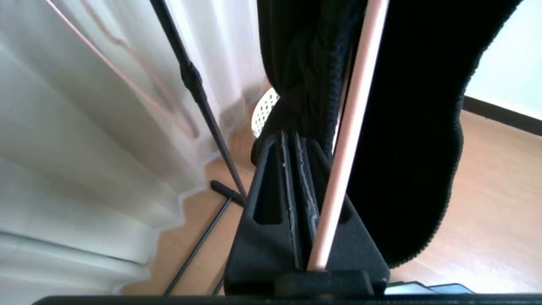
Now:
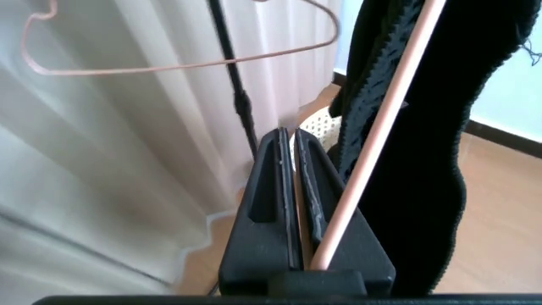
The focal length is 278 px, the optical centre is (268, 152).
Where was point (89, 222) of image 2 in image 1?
[42, 214]
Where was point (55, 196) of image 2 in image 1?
out of view
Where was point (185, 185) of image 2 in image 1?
[149, 166]
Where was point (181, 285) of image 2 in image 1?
[155, 264]
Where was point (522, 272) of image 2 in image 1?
[473, 219]
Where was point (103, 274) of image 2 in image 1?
[68, 264]
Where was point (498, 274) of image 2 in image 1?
[453, 224]
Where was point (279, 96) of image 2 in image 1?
[242, 65]
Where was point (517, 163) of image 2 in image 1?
[473, 119]
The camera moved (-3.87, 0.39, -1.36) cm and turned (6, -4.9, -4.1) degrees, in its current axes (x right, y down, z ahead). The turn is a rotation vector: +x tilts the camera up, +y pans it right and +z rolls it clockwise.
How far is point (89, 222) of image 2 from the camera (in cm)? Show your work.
In image 1: (42, 214)
Lens distortion: small
Corrected for the turn = (42, 214) rotated by (-6, 4.9, 4.1) degrees = (69, 225)
Shift in x = 69 − 89 = -20 px
Pixels from centre = 69 − 268 = -199 px
Depth = (focal length × move right − pixels from centre × move ahead) ÷ shift = (278 × (-3.87) − (-199) × (-1.36)) ÷ (-20) = (-1075.86 − 270.64) ÷ (-20) = -1346.5 ÷ (-20) = 67.3 cm
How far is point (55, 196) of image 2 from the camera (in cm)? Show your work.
In image 1: out of view, so can't triangulate
Depth by eye ≈ 58.3 cm
